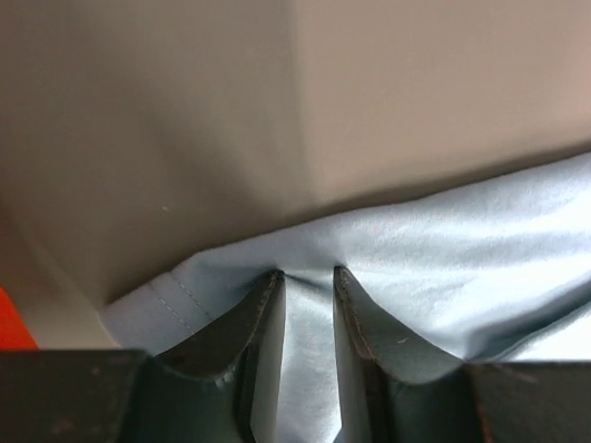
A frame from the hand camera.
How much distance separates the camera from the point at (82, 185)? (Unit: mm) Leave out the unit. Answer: 106
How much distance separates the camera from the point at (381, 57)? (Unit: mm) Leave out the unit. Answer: 111
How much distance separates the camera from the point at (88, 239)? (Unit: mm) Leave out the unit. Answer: 116
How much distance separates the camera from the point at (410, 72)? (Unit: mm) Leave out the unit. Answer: 116
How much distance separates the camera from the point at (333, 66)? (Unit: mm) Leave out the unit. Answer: 108
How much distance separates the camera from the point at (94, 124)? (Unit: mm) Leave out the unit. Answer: 98
